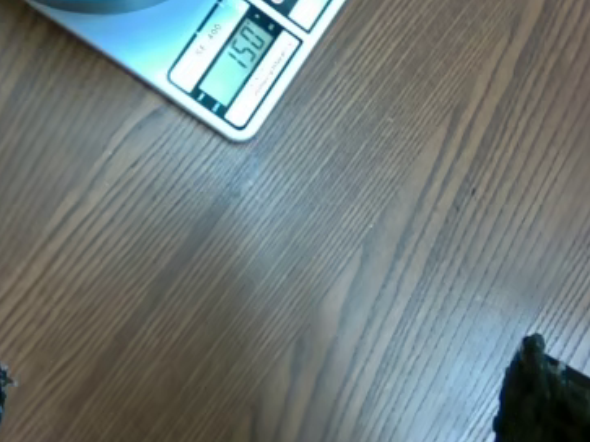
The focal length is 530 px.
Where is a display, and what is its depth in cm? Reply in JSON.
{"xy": [249, 44], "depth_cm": 31.6}
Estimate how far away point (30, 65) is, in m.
0.322
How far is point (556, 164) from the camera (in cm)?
34.7
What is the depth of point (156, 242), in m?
0.322
